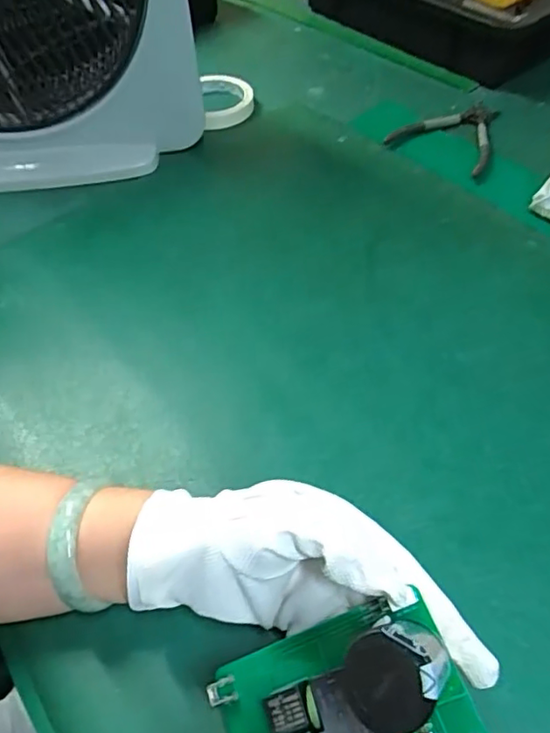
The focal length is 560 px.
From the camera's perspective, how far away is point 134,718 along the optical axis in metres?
0.292

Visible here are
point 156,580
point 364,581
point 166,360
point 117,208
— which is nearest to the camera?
point 364,581

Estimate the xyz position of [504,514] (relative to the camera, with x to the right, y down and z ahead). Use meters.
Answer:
(0.142, 0.092, 0.352)

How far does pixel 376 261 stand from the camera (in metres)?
0.487

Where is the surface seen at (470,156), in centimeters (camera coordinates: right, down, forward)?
(20.0, -21.5, 57.5)

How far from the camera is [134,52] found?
1.689ft

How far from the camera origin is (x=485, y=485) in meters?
0.364

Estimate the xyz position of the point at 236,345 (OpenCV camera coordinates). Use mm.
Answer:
(-30, -16, 445)

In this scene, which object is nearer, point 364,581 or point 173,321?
point 364,581

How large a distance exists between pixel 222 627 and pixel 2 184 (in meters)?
0.488

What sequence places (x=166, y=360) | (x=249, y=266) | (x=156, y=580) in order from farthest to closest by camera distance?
(x=249, y=266)
(x=166, y=360)
(x=156, y=580)

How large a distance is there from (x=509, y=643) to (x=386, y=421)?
0.498 ft

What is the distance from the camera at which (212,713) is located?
289 millimetres

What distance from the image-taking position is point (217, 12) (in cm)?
79.7

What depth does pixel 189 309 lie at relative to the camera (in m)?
0.468

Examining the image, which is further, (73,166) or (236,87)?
(236,87)

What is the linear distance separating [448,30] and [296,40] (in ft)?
0.739

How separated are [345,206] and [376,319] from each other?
14.0 centimetres

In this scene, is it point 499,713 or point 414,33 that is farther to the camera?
point 414,33

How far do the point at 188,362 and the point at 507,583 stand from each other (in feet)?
0.862

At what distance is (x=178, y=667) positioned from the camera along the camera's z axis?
0.303 m

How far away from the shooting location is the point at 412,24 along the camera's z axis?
0.689 metres

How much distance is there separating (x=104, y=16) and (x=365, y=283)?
0.333 m
